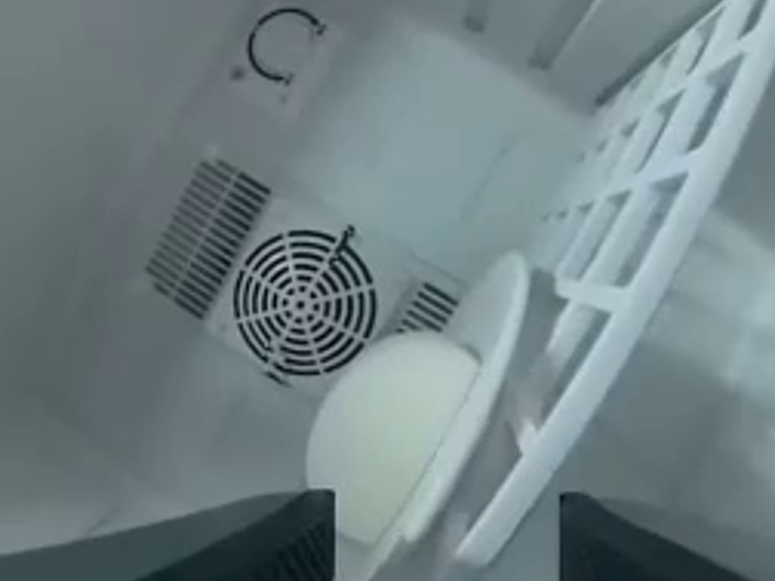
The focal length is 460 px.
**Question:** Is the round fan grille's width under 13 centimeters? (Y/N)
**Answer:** Y

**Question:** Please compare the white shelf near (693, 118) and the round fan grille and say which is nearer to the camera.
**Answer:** The white shelf

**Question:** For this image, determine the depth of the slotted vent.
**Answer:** ~25.5 centimeters

